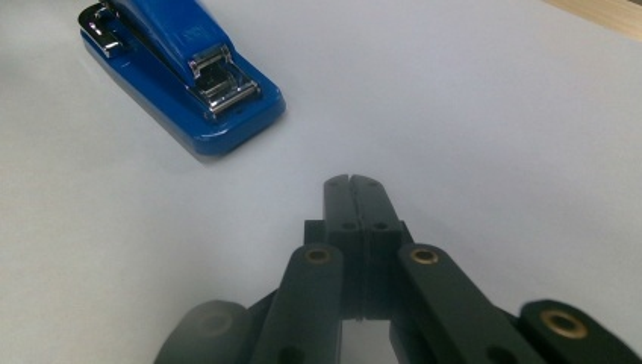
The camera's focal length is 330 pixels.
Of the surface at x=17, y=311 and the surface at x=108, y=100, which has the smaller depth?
surface at x=17, y=311
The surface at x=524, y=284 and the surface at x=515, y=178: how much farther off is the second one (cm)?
2.6
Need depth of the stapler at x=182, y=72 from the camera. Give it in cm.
14.0
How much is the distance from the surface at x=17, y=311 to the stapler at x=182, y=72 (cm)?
10.6
